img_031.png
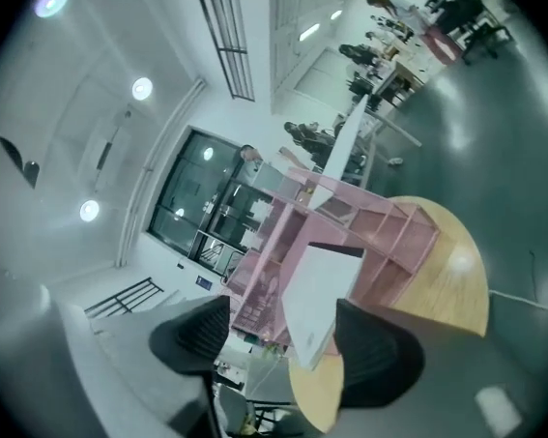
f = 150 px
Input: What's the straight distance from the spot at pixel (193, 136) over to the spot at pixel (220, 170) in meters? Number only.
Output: 1.49
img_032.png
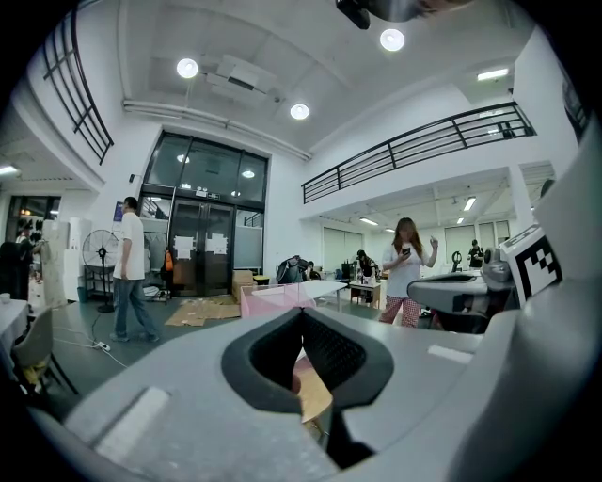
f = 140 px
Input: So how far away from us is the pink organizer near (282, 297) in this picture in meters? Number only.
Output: 0.70
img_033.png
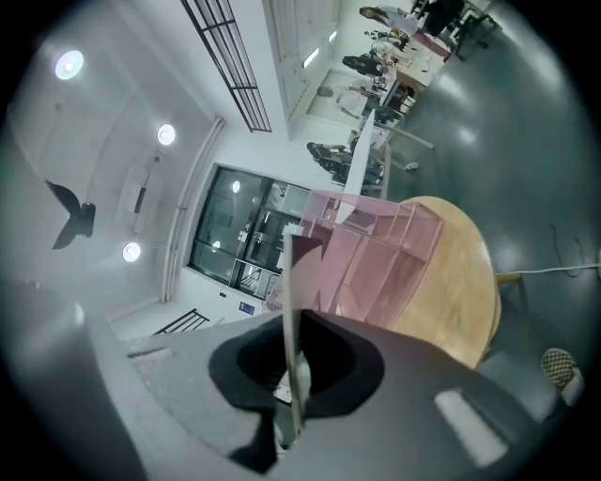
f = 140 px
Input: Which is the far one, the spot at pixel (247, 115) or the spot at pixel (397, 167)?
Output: spot at pixel (247, 115)
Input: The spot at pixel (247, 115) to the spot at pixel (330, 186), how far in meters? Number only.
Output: 2.98
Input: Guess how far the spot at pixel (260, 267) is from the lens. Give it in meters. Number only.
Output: 3.82
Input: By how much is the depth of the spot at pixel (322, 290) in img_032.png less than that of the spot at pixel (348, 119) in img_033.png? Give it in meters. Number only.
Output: 1.94
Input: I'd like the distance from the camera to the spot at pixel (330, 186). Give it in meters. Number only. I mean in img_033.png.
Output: 3.54
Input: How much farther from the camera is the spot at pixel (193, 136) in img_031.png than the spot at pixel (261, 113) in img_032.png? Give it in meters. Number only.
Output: 0.71
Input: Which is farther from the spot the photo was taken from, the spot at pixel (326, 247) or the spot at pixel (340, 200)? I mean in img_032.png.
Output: spot at pixel (326, 247)
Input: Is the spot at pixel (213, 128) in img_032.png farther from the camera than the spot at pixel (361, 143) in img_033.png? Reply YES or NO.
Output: YES
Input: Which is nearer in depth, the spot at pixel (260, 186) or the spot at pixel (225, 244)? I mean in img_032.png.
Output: spot at pixel (225, 244)
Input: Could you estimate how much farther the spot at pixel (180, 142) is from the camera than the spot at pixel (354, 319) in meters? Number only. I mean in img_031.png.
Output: 3.50
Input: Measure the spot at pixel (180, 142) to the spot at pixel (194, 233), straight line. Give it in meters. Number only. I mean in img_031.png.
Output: 2.64
